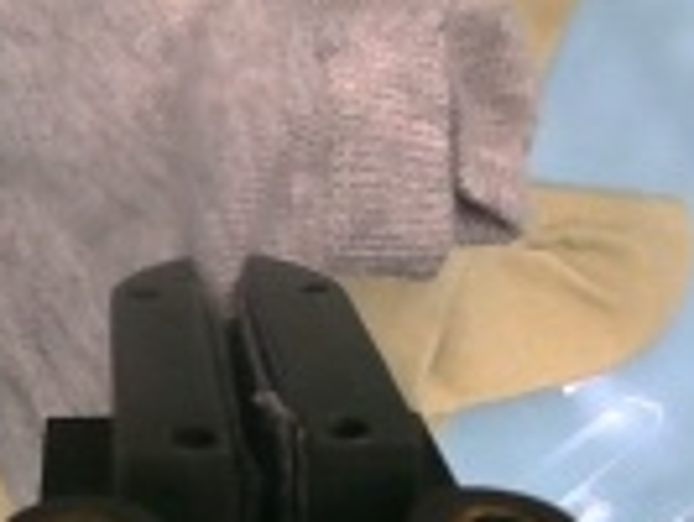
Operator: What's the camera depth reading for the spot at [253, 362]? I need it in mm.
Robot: 94 mm
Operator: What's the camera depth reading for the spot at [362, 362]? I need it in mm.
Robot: 91 mm
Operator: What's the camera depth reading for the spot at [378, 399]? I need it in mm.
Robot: 85 mm
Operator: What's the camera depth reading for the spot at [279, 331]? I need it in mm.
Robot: 95 mm
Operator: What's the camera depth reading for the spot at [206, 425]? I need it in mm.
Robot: 81 mm
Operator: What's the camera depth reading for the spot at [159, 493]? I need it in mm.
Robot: 77 mm
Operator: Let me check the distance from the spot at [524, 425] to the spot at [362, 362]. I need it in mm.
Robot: 151 mm
